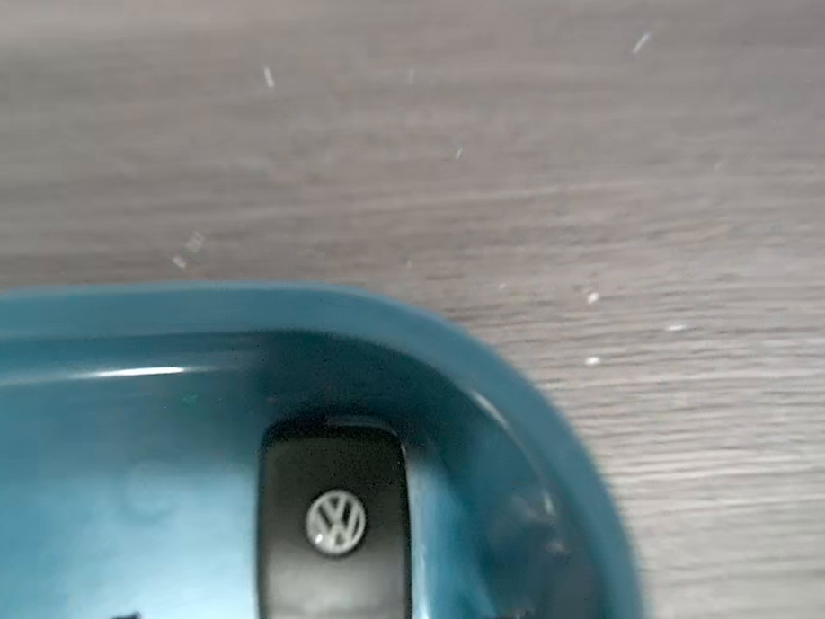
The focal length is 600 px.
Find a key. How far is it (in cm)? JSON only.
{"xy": [334, 552], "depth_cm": 12.2}
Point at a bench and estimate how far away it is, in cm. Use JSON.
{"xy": [800, 134], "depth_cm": 14.8}
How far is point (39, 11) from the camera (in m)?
0.144
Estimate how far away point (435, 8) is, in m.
0.146
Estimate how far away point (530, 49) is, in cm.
14.6
